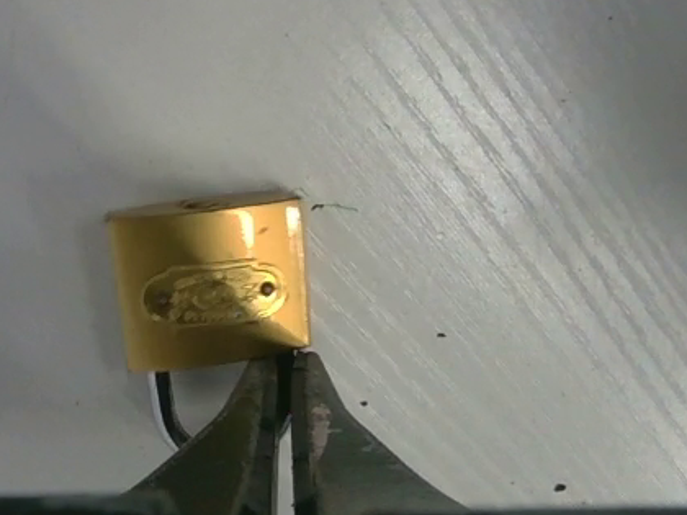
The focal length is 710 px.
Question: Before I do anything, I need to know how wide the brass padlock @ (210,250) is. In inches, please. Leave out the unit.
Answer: 1.4

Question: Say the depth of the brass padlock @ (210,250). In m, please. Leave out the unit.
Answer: 0.131

